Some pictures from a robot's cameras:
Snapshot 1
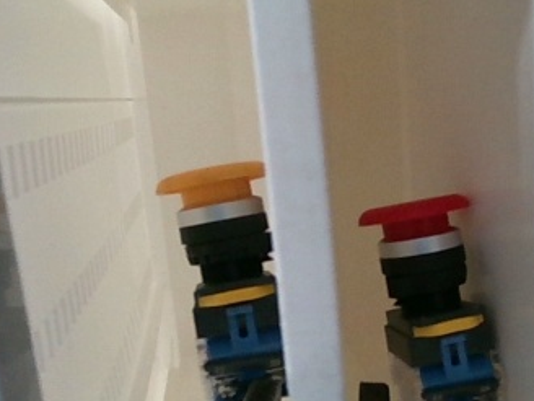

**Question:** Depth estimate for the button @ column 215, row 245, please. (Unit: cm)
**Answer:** about 19.9 cm

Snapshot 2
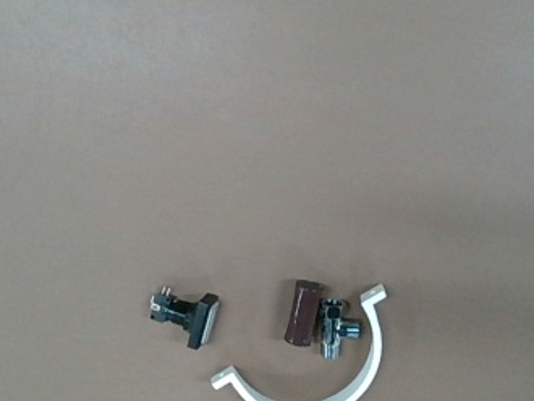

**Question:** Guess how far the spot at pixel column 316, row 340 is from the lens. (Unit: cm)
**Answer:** about 63.9 cm

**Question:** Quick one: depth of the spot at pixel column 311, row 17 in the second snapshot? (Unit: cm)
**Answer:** about 59.3 cm

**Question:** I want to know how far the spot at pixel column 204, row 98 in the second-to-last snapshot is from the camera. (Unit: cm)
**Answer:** about 44.1 cm

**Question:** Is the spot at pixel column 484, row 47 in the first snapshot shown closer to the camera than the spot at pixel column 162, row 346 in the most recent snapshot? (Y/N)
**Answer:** Y

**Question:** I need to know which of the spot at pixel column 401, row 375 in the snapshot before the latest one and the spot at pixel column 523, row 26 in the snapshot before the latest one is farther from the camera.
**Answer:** the spot at pixel column 401, row 375 in the snapshot before the latest one

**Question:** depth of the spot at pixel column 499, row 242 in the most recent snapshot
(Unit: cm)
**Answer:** about 62.3 cm

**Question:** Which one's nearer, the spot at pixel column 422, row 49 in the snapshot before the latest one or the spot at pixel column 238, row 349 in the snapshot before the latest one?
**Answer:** the spot at pixel column 238, row 349 in the snapshot before the latest one

